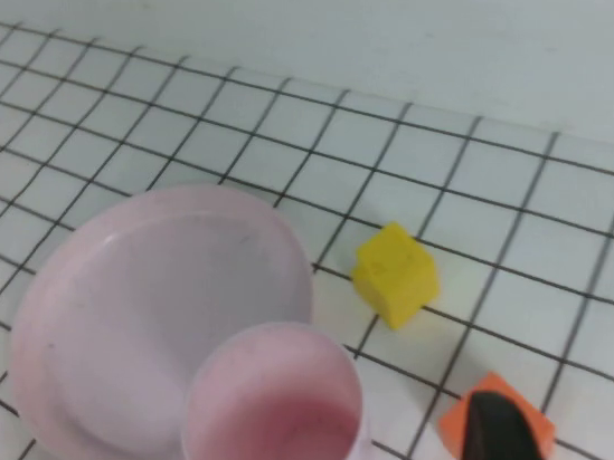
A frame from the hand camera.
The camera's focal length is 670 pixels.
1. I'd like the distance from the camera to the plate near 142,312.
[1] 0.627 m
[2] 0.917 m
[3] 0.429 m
3
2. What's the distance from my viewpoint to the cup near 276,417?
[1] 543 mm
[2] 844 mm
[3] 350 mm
3
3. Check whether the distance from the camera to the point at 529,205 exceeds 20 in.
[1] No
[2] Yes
1
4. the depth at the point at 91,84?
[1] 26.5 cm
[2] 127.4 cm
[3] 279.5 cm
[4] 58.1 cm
4
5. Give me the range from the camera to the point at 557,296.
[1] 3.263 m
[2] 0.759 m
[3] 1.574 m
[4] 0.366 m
4
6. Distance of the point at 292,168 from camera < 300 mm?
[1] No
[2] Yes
1
